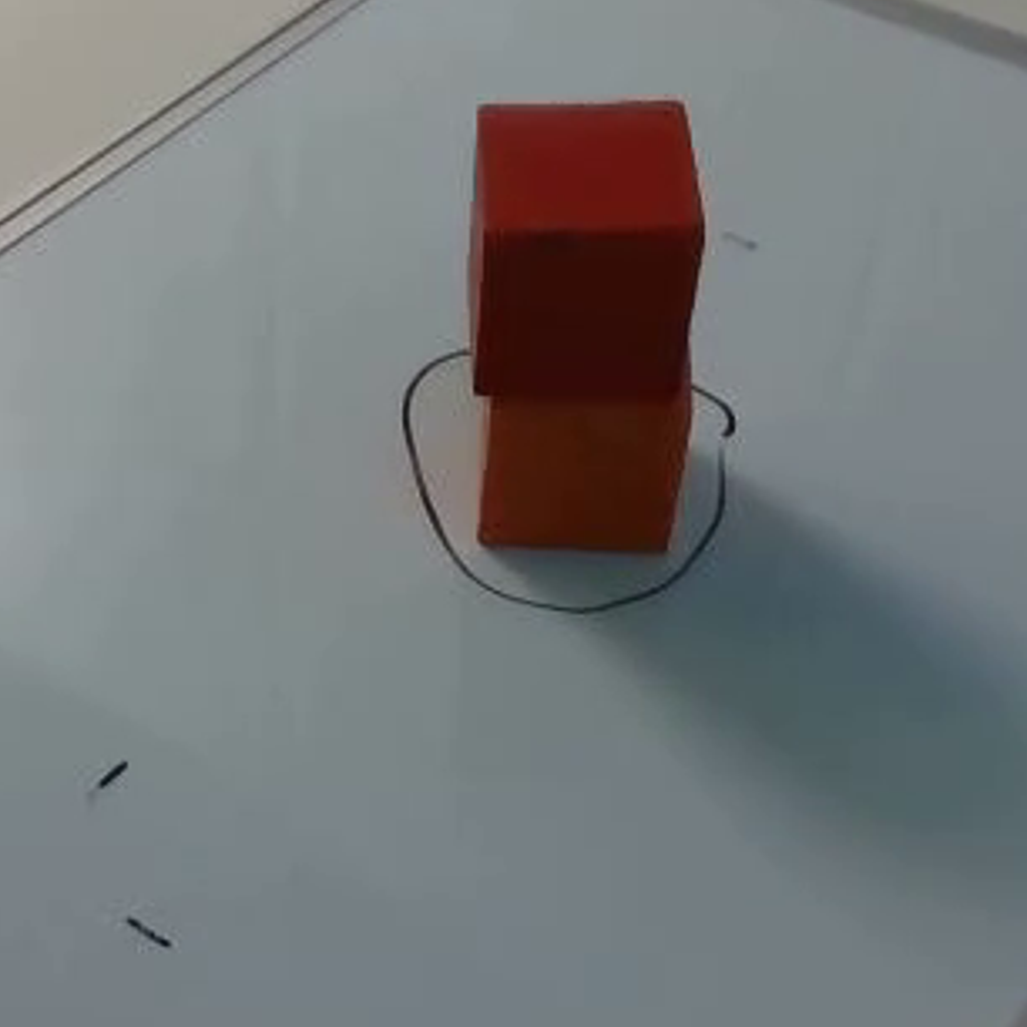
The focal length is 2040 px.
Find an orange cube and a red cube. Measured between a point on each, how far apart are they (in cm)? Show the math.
Orange cube: pixel (585, 474), depth ≈ 50.6 cm
Red cube: pixel (585, 196), depth ≈ 46.4 cm
Difference across the image ≈ 5.8 cm
Depth difference = 50.6 − 46.4 = 4.2 cm
Distance = √(difference across the image² + depth difference²) = √(5.8² + 4.2²) = 7.2 cm
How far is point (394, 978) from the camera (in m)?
0.45
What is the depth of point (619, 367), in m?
0.48
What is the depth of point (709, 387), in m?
0.57
